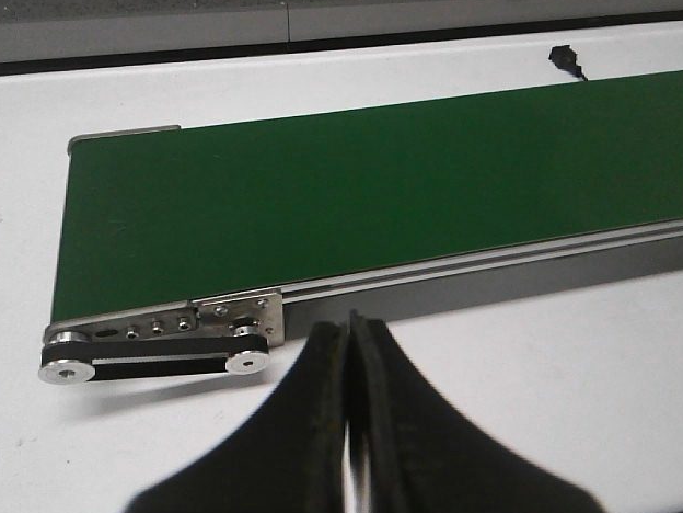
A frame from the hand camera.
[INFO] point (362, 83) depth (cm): 54.5
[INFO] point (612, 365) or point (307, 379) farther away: point (612, 365)
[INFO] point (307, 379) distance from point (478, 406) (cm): 29.0
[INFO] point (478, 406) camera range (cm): 35.6
